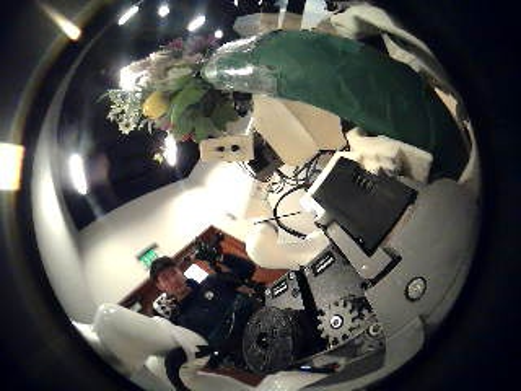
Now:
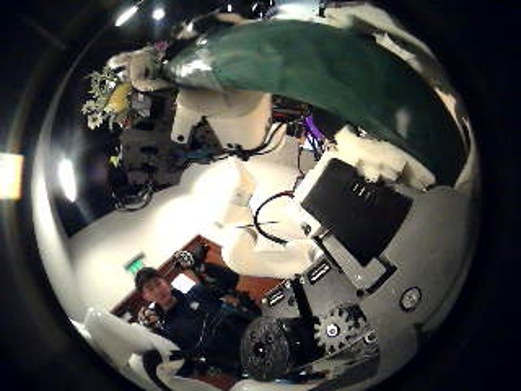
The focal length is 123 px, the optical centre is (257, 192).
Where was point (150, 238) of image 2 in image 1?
[164, 229]
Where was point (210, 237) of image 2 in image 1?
[223, 227]
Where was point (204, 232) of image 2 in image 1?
[216, 222]
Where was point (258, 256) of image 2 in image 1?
[280, 249]
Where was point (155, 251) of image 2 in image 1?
[169, 241]
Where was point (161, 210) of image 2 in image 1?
[175, 202]
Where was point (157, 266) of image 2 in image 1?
[171, 255]
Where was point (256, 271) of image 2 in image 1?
[277, 263]
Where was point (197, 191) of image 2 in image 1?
[210, 184]
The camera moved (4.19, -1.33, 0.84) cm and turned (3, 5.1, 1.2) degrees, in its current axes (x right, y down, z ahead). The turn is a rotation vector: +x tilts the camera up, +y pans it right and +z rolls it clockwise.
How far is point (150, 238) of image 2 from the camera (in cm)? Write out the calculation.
Same point in image 1: (164, 229)
Lens distortion: too large to triangulate
Depth by eye ≈ 131.7 cm
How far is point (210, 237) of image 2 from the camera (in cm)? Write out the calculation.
Same point in image 1: (223, 227)
Lens distortion: small
Without the rotation = (223, 227) rotated by (-3, -5.1, -1.2) degrees = (211, 236)
Disparity in x = 211 - 210 = 1 px, too small to triangulate
Depth by eye ≈ 177.5 cm
